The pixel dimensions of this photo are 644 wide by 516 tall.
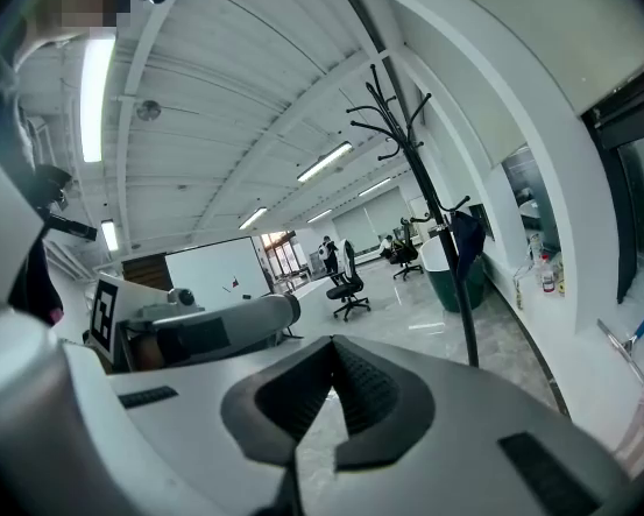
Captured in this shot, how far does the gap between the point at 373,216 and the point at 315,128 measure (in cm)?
261.4

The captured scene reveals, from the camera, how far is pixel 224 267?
7.272ft

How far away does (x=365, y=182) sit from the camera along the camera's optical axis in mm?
4252

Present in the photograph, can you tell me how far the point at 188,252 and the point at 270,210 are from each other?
2857 millimetres

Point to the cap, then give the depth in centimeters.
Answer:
(466, 241), 54.6 centimeters

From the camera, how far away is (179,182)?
7.448 feet

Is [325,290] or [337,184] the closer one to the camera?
[325,290]

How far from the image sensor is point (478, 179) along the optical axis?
1.02m

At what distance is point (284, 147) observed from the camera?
8.511ft

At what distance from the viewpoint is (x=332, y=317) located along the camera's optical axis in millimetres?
2956

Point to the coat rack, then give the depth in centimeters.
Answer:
(437, 210), 63.8 centimeters

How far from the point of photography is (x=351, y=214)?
14.869ft

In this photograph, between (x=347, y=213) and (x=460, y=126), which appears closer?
(x=460, y=126)

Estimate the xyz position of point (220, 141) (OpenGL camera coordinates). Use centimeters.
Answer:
(-141.3, 158.4, -196.1)

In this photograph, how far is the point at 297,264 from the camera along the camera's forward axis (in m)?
4.41

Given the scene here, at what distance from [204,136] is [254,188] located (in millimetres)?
1767

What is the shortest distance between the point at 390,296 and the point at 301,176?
2746 millimetres

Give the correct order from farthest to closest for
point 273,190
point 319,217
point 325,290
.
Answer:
point 319,217 > point 273,190 > point 325,290

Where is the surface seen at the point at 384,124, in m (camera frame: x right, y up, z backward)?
(1.180, 2.553, -2.716)
